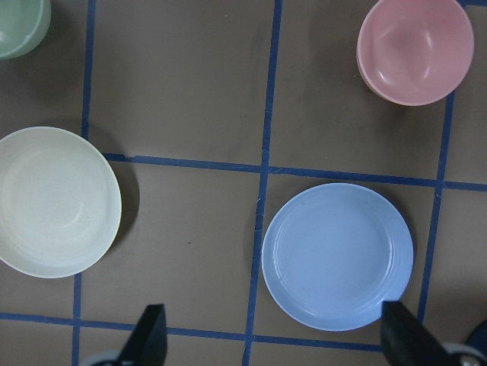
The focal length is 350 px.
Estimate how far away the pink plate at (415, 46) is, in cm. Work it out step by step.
True span ≈ 13.6 cm
Opposite edges: (357, 52), (472, 52)
Apparent span = 472 - 357 = 115 px
Distance = focal length * true span / apparent span = 350 * 13.6 / 115 = 41.4 cm
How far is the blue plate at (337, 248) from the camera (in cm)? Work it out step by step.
True span ≈ 20.3 cm
Opposite edges: (281, 308), (391, 205)
Apparent span = sqrt((391 - 281)^2 + (308 - 205)^2) = 151 px
Distance = focal length * true span / apparent span = 350 * 20.3 / 151 = 47.1 cm
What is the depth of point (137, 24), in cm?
46.5
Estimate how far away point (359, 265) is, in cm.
49.0
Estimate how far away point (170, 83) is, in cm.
47.2
